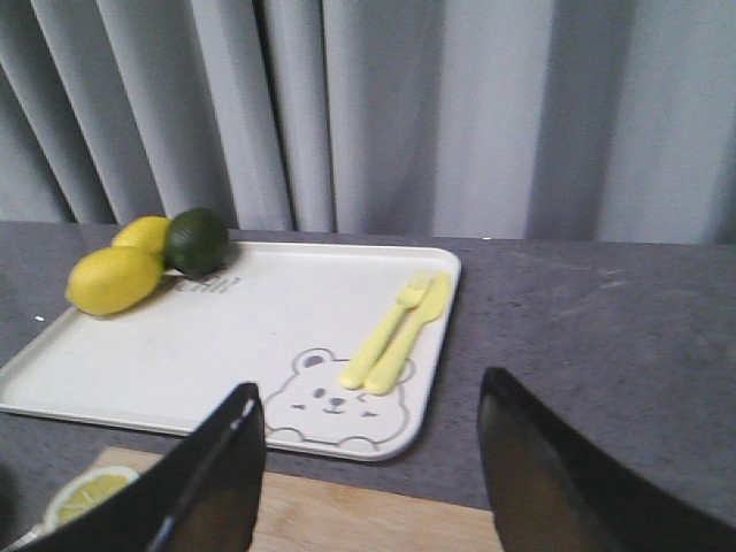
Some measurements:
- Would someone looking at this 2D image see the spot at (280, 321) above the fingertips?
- Yes.
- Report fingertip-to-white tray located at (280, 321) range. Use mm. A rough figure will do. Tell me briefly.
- Distance is 426 millimetres.
